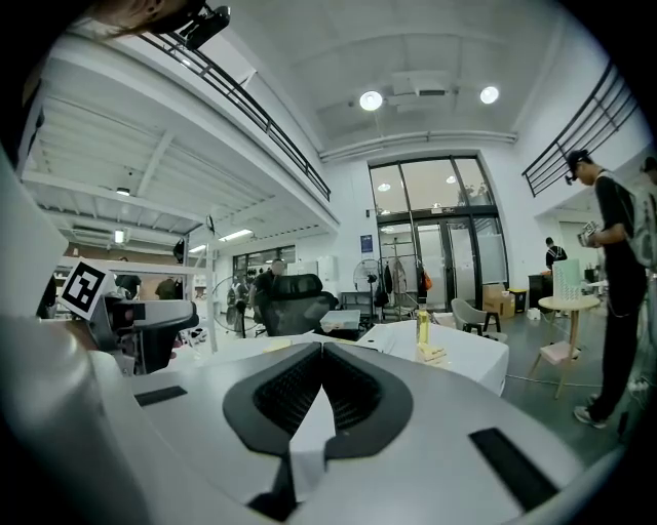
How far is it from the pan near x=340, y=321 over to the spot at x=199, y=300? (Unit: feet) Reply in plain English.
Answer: The distance is about 22.2 ft.
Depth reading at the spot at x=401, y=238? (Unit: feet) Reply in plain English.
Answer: I'd estimate 12.2 ft.
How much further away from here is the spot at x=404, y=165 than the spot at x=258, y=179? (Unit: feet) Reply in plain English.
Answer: Approximately 6.5 ft.
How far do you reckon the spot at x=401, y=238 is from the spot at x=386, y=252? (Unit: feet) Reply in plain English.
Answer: It comes to 1.8 ft.
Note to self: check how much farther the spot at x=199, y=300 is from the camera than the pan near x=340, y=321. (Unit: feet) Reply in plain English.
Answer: 14.7 ft.
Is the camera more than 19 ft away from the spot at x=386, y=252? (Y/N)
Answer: N.
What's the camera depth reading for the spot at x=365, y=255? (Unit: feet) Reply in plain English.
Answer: Somewhere near 12.5 ft.
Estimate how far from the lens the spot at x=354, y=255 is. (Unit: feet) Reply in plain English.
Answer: Somewhere near 12.9 ft.
